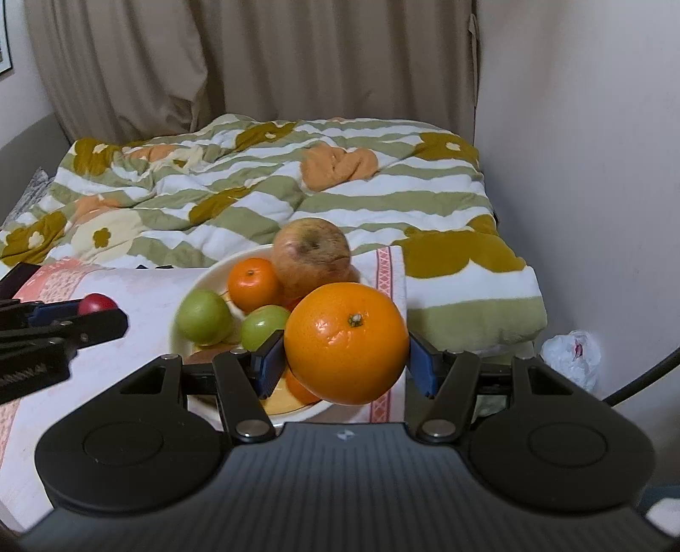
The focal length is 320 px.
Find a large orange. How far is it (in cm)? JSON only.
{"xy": [345, 336], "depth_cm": 11.4}
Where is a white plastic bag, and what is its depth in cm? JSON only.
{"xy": [572, 355], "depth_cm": 49.7}
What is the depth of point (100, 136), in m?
1.22
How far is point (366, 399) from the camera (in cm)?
11.9
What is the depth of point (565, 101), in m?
0.52
